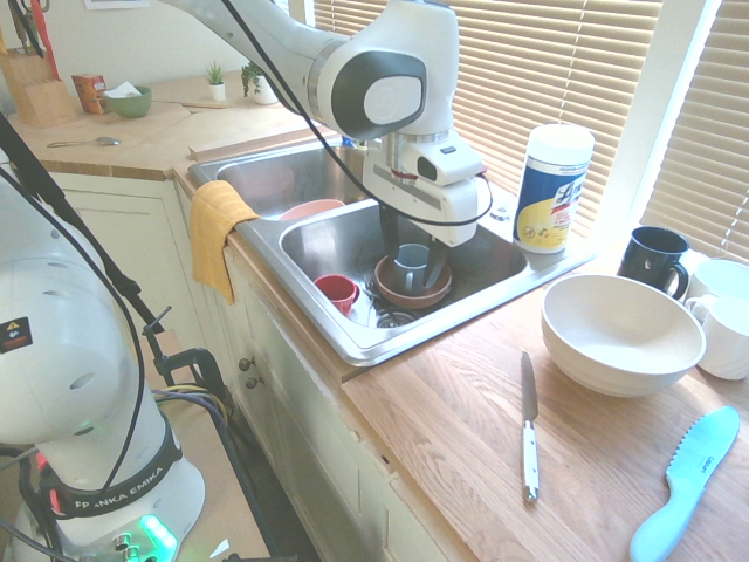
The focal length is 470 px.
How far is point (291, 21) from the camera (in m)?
0.49
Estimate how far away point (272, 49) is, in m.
0.49
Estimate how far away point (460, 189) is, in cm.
52.8
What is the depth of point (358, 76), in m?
0.43
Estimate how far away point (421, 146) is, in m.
0.53
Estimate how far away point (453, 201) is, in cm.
52.3
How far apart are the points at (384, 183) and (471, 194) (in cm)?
14.4
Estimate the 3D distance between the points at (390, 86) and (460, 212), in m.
0.16
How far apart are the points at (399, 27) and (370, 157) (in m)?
0.20
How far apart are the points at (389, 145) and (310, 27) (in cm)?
15.0
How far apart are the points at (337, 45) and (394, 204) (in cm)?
22.7
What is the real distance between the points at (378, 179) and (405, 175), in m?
0.08
